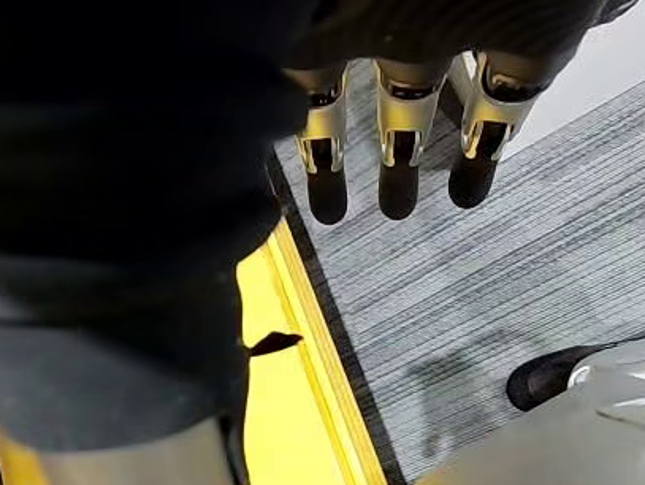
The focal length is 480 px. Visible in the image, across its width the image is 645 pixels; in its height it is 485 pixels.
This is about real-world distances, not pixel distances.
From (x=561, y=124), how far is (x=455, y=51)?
1.796ft

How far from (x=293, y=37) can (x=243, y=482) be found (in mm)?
64

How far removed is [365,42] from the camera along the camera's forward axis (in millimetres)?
79

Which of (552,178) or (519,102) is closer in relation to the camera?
(519,102)

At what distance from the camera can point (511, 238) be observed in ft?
1.853

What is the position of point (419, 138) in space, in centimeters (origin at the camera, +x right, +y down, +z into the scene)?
(3.2, -3.5, 16.2)

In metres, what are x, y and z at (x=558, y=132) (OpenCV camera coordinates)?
(0.283, -0.132, 0.563)

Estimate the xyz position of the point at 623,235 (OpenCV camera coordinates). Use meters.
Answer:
(0.340, -0.009, 0.513)

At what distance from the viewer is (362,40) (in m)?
0.079

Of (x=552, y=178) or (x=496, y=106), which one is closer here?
(x=496, y=106)

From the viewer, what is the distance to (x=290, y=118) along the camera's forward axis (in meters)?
0.059

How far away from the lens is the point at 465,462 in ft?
0.354

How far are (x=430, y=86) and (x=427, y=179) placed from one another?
0.501 meters

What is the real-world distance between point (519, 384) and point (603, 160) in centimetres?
27.8

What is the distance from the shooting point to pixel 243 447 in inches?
2.92

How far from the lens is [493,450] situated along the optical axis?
0.104 metres

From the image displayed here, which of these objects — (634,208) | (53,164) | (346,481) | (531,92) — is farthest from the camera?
(634,208)

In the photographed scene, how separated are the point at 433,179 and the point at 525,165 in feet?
0.374

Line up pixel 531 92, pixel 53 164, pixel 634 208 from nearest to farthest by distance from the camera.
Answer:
pixel 53 164 → pixel 531 92 → pixel 634 208

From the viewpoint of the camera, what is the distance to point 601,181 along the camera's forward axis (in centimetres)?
53.5

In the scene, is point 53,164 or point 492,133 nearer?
point 53,164

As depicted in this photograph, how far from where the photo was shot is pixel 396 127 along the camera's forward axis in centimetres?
15.4

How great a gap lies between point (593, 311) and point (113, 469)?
0.560m
